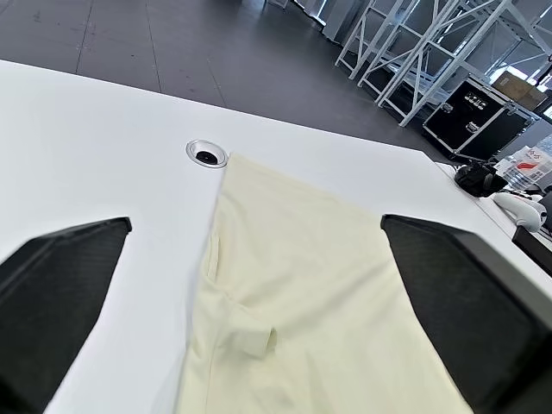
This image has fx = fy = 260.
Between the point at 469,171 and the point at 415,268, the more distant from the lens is the point at 469,171.
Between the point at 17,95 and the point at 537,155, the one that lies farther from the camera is the point at 537,155.
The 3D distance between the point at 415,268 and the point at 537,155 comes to 111.3 centimetres.
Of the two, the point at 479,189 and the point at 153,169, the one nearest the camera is the point at 153,169.
